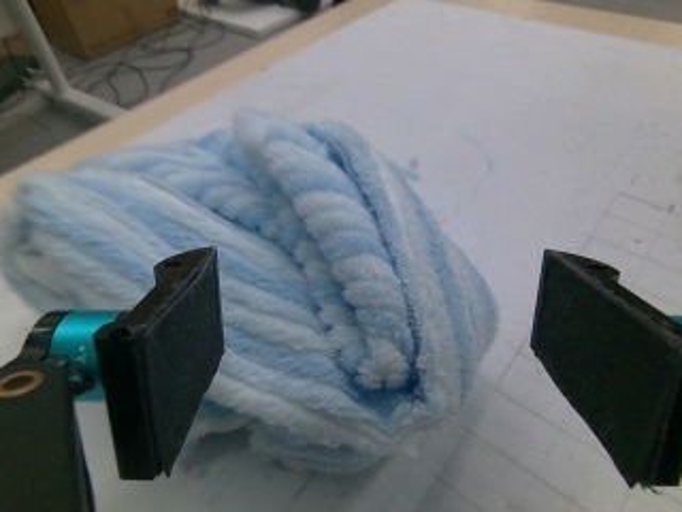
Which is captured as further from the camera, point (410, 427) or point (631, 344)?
point (410, 427)

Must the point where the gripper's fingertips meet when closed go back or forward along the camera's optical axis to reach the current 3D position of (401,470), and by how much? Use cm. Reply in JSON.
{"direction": "forward", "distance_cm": 3.9}

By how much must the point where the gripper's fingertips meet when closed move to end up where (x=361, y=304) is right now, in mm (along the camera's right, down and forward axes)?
(-2, 5, 9)

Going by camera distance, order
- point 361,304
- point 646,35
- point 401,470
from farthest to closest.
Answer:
point 646,35 > point 401,470 > point 361,304

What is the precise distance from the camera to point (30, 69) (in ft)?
5.990

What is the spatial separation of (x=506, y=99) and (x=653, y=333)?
0.277 m

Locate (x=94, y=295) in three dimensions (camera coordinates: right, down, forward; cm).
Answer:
(-6.3, 1.0, 11.6)

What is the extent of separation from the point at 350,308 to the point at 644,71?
32.4cm

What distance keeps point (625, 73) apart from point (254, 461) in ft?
1.140

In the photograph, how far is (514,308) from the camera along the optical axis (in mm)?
195

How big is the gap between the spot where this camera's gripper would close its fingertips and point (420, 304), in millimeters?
19

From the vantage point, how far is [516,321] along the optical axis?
190mm

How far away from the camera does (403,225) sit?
13.0cm

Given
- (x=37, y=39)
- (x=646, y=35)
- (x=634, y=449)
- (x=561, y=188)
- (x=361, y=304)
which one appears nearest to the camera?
(x=634, y=449)

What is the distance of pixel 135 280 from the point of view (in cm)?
11.5

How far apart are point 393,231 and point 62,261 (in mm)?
91

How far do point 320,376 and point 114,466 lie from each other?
89 mm

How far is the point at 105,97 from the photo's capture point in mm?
1720

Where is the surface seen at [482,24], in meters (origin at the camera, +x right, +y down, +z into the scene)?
(0.122, -0.199, 0.399)

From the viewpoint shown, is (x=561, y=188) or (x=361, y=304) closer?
(x=361, y=304)

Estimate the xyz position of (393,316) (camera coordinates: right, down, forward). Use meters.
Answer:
(0.014, 0.016, 0.122)

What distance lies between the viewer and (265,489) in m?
0.150

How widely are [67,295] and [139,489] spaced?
0.231ft

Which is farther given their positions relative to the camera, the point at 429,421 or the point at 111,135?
the point at 111,135

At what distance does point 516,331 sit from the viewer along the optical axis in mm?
187

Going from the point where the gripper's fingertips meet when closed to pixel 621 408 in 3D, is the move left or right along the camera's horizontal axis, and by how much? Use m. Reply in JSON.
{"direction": "right", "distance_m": 0.038}

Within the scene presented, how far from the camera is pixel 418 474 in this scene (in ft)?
0.497
